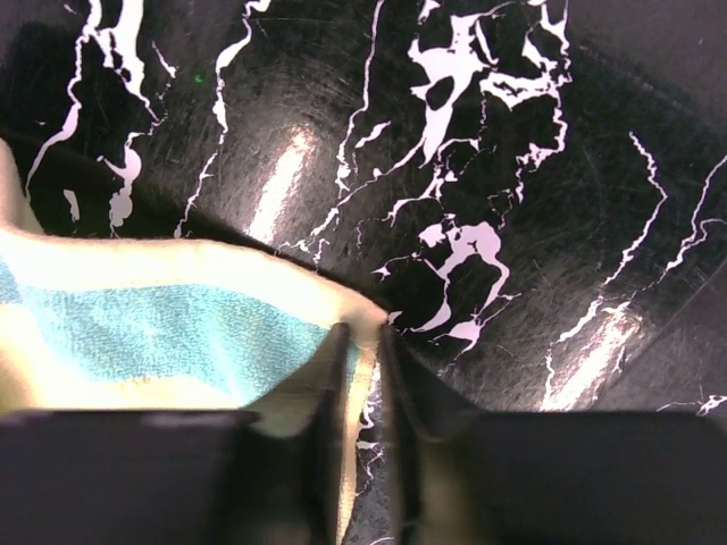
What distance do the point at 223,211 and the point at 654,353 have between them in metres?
0.147

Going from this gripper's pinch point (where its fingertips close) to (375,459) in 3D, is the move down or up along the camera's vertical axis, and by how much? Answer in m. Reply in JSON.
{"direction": "down", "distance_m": 0.049}

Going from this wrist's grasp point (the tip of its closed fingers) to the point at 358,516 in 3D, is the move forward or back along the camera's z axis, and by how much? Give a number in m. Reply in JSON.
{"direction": "forward", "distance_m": 0.027}

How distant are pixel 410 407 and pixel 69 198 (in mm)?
148

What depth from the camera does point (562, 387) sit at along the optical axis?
14.6 centimetres

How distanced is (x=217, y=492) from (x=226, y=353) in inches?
4.73

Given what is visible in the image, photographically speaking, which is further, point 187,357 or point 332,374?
point 187,357

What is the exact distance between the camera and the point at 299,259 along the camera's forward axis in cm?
15.0

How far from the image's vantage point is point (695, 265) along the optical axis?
0.128 meters

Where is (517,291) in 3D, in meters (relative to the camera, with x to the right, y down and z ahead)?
(0.047, 0.004, 0.140)

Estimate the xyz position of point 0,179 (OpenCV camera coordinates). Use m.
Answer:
(-0.119, -0.032, 0.142)

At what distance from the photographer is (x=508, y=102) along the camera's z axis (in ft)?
0.410

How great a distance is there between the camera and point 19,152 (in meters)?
0.157

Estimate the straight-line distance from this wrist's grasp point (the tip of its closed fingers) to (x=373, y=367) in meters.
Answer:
0.013

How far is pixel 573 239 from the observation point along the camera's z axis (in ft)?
0.434

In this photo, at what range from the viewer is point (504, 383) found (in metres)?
0.149

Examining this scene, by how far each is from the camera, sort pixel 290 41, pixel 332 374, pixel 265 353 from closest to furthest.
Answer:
pixel 332 374 → pixel 290 41 → pixel 265 353

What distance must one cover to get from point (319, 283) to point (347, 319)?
0.050ft

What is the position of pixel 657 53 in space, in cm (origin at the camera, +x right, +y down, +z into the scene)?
(7.6, -5.9, 11.5)

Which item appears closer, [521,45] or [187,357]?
[521,45]

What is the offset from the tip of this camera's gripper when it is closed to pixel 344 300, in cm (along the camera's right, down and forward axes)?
(-0.6, -1.2, -0.1)

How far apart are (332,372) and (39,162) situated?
136 mm

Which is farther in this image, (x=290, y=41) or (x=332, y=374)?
(x=290, y=41)

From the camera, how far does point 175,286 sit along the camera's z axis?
14.8 centimetres

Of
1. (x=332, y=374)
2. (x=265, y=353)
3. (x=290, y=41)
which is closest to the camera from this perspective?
(x=332, y=374)

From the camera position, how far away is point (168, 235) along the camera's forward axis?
0.156 metres

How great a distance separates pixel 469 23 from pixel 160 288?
12.5 centimetres
